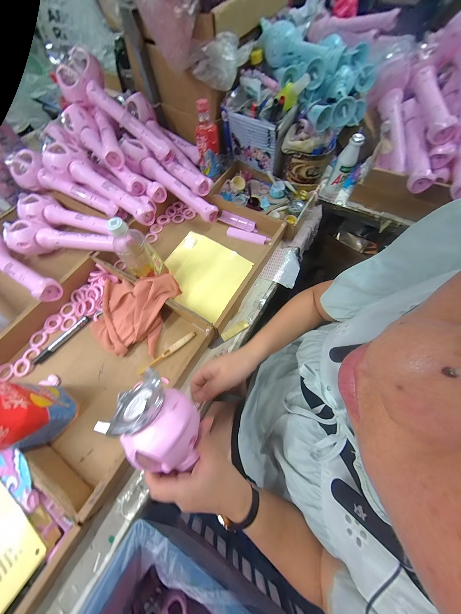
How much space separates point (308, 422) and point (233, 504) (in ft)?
0.447

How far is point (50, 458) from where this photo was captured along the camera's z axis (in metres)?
0.336

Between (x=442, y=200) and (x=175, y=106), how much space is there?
0.792 m

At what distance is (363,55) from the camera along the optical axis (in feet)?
1.760

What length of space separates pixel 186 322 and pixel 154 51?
688 mm

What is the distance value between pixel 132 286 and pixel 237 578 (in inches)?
21.60

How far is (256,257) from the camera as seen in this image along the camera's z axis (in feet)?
1.727

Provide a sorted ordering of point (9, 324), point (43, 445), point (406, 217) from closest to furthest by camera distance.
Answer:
1. point (43, 445)
2. point (9, 324)
3. point (406, 217)

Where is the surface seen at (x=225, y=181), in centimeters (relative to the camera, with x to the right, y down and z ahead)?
(-1.7, -39.5, 61.1)

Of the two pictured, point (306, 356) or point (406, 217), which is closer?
point (306, 356)

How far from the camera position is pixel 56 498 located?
290 millimetres

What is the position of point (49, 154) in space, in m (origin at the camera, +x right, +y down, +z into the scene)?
(-0.457, -0.385, 0.489)

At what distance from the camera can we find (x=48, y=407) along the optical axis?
323 millimetres

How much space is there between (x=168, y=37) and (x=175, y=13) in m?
0.036

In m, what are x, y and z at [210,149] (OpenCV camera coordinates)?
(-0.057, -0.443, 0.545)

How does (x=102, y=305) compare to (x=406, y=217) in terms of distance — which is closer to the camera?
(x=102, y=305)

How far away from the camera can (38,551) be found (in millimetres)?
267

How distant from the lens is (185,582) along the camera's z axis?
269 millimetres

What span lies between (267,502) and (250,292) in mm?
380

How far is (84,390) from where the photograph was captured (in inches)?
15.67

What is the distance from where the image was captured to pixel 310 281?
1.009 meters

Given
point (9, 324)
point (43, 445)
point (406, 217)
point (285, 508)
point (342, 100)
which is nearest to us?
point (285, 508)

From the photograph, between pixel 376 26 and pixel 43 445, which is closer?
pixel 43 445
